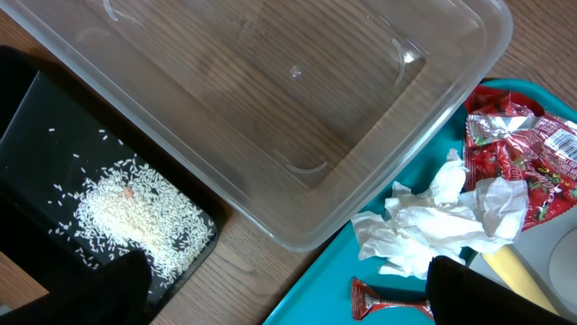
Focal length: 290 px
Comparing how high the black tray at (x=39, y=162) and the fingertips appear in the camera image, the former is higher.
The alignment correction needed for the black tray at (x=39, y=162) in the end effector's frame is 27.4 cm left and 6.7 cm down.
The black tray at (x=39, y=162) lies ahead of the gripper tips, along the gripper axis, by 21.4 cm.
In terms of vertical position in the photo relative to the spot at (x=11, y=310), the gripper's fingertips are further up.
